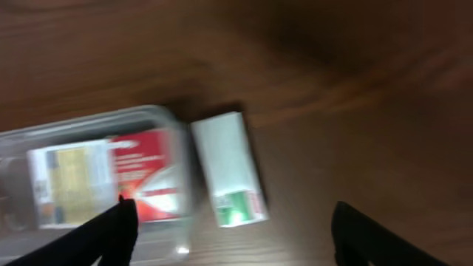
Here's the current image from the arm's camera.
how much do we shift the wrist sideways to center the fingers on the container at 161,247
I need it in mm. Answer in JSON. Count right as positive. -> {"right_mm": -76}
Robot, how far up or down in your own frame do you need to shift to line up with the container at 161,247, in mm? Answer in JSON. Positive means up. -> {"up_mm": -142}
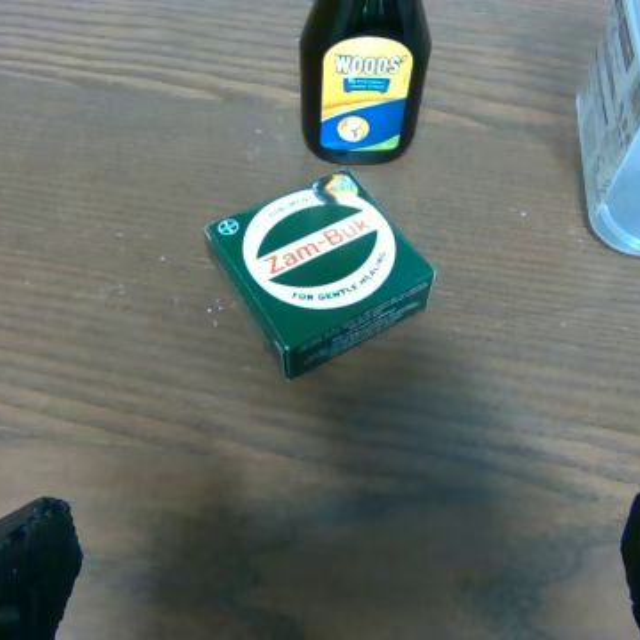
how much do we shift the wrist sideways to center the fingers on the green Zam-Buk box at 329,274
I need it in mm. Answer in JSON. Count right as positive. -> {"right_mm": -2}
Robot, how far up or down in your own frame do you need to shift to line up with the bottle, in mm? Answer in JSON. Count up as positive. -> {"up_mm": 72}
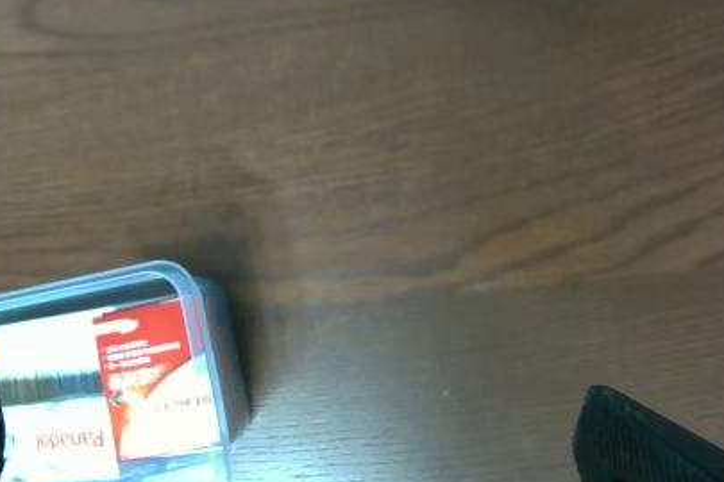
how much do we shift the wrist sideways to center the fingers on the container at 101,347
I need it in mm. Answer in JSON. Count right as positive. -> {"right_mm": -113}
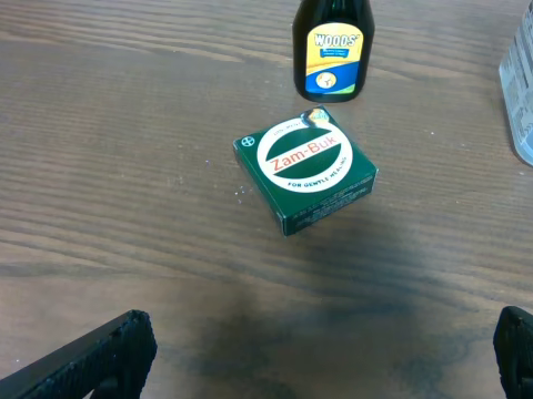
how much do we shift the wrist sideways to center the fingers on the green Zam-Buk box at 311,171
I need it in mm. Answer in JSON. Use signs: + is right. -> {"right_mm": -2}
